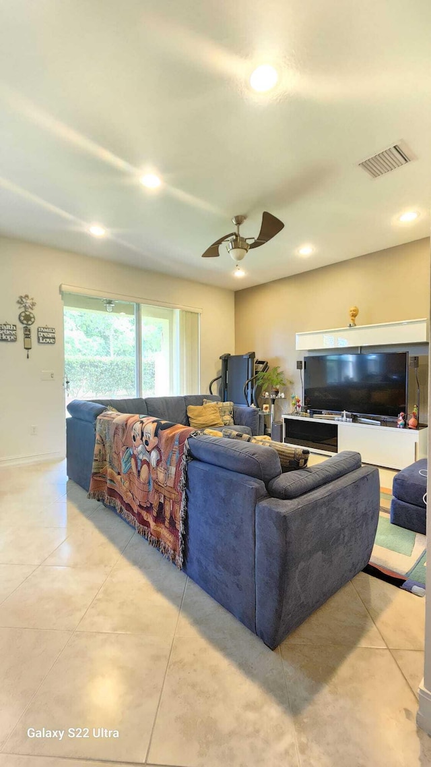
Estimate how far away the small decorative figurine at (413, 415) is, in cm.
339.3
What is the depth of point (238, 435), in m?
1.796
